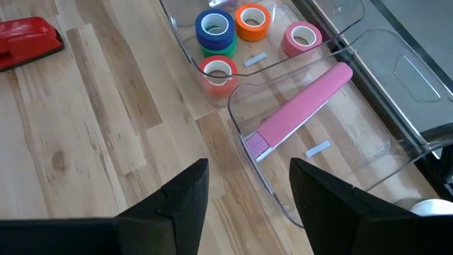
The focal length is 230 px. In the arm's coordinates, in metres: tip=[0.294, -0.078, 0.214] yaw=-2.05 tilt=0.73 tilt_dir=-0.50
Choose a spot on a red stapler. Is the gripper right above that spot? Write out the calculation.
Red stapler: pixel (30, 38)
Where the gripper would land: (233, 200)
Gap right in the picture ≈ -0.308 m
Gap up in the picture ≈ 0.224 m
Picture right, in the arm's axes = (cos(yaw), sin(yaw)) = (cos(-2.05), sin(-2.05)) = (-0.461, -0.887)
Picture up, in the arm's axes = (-sin(yaw), cos(yaw)) = (0.887, -0.461)
Move = gap right × picture right + gap up × picture up = -0.308 × (-0.461, -0.887) + 0.224 × (0.887, -0.461) = (0.341, 0.170) m
New position = tip + move = (0.294, -0.078) + (0.341, 0.170) = (0.635, 0.092) m
Distance to move = √(0.341² + 0.170²) = 0.381 m
Lined up (within 0.02 m)? 0.381 ≥ 0.02, so no
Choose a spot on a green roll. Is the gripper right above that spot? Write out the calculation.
Green roll: pixel (228, 52)
Where the gripper would land: (233, 200)
Gap right in the picture ≈ -0.010 m
Gap up in the picture ≈ 0.229 m
Picture right, in the arm's axes = (cos(yaw), sin(yaw)) = (cos(-2.05), sin(-2.05)) = (-0.461, -0.887)
Picture up, in the arm's axes = (-sin(yaw), cos(yaw)) = (0.887, -0.461)
Move = gap right × picture right + gap up × picture up = -0.010 × (-0.461, -0.887) + 0.229 × (0.887, -0.461) = (0.208, -0.097) m
New position = tip + move = (0.294, -0.078) + (0.208, -0.097) = (0.502, -0.175) m
Distance to move = √(0.208² + (-0.097)²) = 0.230 m
Lined up (within 0.02 m)? 0.230 ≥ 0.02, so no
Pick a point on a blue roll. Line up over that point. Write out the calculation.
Blue roll: pixel (214, 40)
Where the gripper would land: (233, 200)
Gap right in the picture ≈ -0.031 m
Gap up in the picture ≈ 0.227 m
Picture right, in the arm's axes = (cos(yaw), sin(yaw)) = (cos(-2.05), sin(-2.05)) = (-0.461, -0.887)
Picture up, in the arm's axes = (-sin(yaw), cos(yaw)) = (0.887, -0.461)
Move = gap right × picture right + gap up × picture up = -0.031 × (-0.461, -0.887) + 0.227 × (0.887, -0.461) = (0.216, -0.077) m
New position = tip + move = (0.294, -0.078) + (0.216, -0.077) = (0.510, -0.155) m
Distance to move = √(0.216² + (-0.077)²) = 0.229 m
Lined up before the move (within 0.02 m)? 0.229 ≥ 0.02, so no
